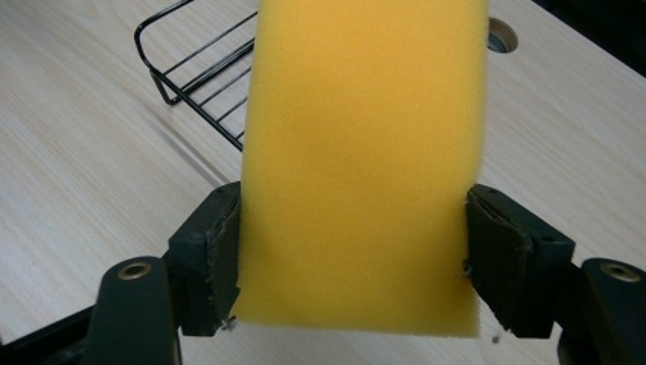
Compare the depth of the point at (x=470, y=151) and the point at (x=221, y=99). Which is farther?
The point at (x=221, y=99).

Seen from the camera, which is farther off, the point at (x=223, y=49) or the point at (x=243, y=330)?
The point at (x=223, y=49).

Tell me the distance between the camera and the point at (x=474, y=157). Measure in cm.
9.3 cm.

i need the depth for the point at (x=142, y=166)
Measure in cm.
23.1 cm.

what is distance of the point at (x=163, y=90) to the camera
Measure in cm.
24.3 cm.

